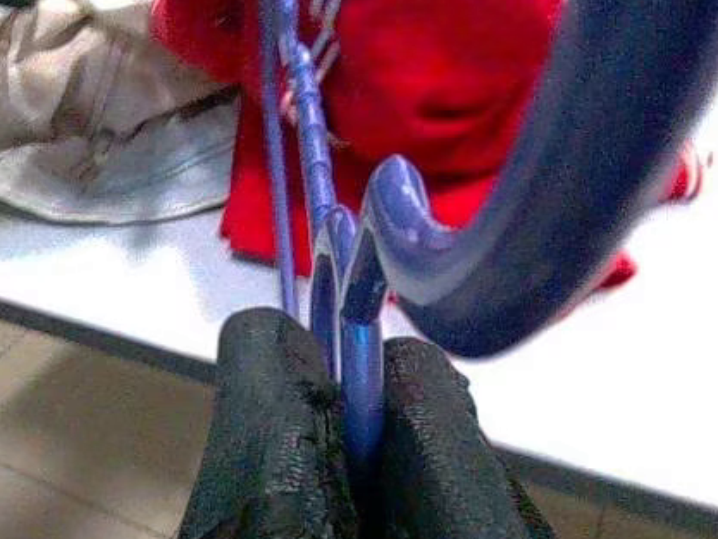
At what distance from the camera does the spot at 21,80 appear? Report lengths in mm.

around 312 millimetres

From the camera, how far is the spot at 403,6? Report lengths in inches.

around 9.1 inches

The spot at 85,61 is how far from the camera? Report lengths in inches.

around 12.6 inches

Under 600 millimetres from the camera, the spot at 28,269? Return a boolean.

true

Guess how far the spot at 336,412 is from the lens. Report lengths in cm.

around 7.2 centimetres

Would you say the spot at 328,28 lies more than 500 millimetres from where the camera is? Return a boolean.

false

